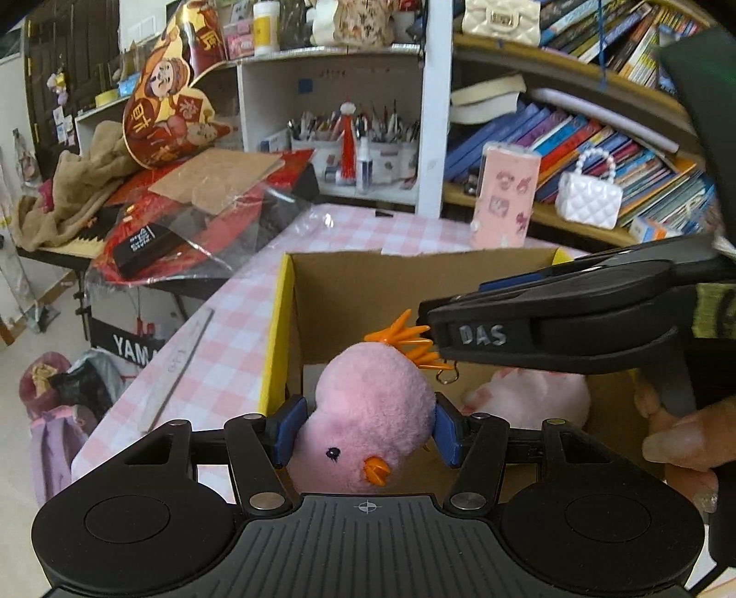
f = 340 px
(1) how far away is point (382,238) from point (233,449)
Use metres. Roughly is fine. Number only.
Solution: 0.47
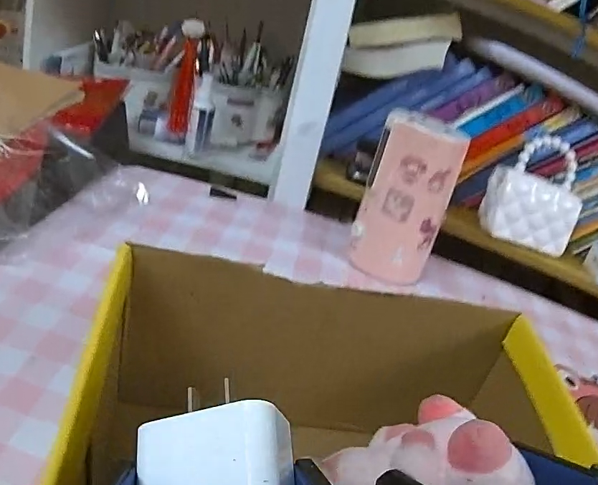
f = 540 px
(2) how far away is point (143,92) from point (41,52)
Use metres. Roughly is fine. Number only.
Solution: 0.17
